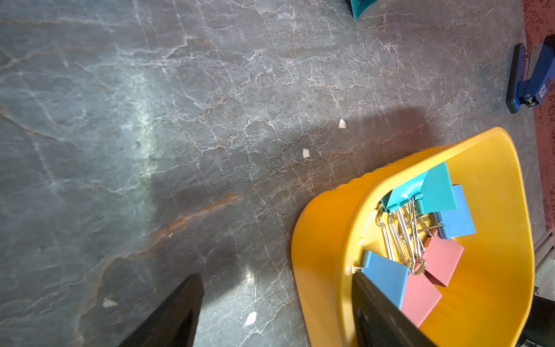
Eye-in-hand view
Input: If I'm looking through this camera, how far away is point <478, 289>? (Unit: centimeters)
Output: 19.9 centimeters
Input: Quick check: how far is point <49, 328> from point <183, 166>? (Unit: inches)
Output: 3.5 inches
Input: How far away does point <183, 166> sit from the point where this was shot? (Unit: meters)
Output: 0.115 meters
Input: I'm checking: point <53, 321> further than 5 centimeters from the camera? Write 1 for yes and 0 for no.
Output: 1
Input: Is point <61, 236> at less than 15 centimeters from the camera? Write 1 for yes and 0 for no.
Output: 1
